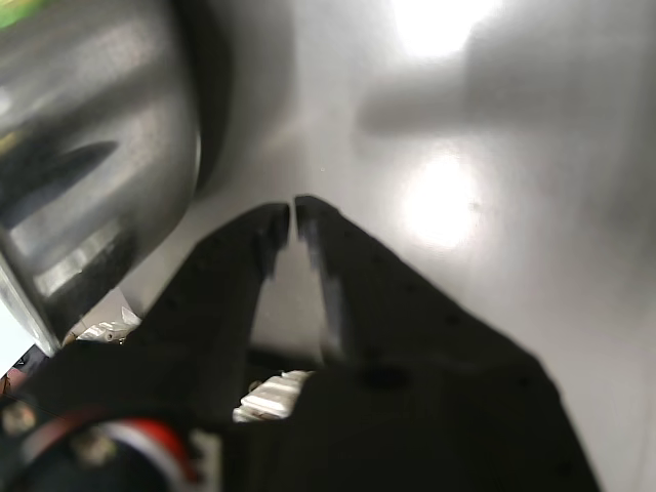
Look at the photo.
What distance is there between the counter @ <441, 195> and the point at <42, 100> (centimeters)? Number only.

12.2

What distance is there between the point at <625, 252> and the point at <640, 252> (centimeters)? Number only.

0.5

What distance is there between the point at <286, 283> and the point at <514, 154> (centimeters)? Number only.

12.7

What distance is there between the point at <629, 362> and the point at <428, 175> (centimeters)? Number only.

10.5

Quick one: the counter @ <441, 195> nearer the lens than the point at <625, 252>? Reply YES or NO.

NO

Can you tell if the point at <42, 100> is more than 5 cm away from the camera? Reply YES or NO.

YES

Given the point at <428, 175> and the point at <286, 283>, return the one farther from the camera.

point at <286, 283>

From the camera, how far is the point at <514, 154> (centimeters)? Number only.

11.2

